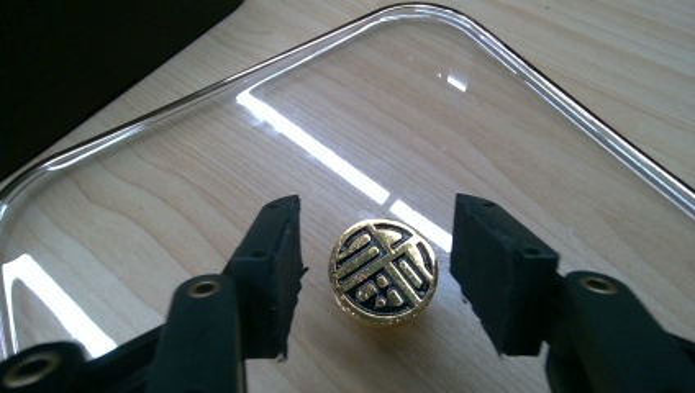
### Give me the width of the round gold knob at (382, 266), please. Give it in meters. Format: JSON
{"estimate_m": 0.029}

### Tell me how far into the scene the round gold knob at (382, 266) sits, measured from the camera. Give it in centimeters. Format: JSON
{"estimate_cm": 10.8}

